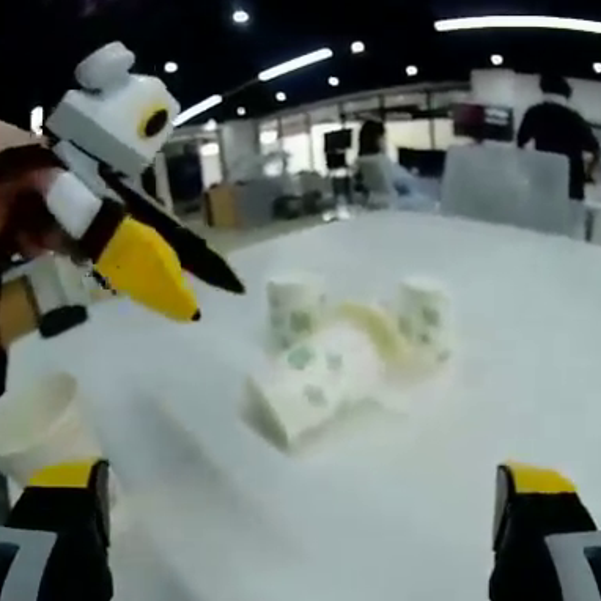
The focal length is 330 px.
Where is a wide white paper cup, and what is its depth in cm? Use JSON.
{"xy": [332, 370], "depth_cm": 21.7}
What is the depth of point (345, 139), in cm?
416.0
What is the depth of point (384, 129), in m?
2.082
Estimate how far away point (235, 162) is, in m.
5.255
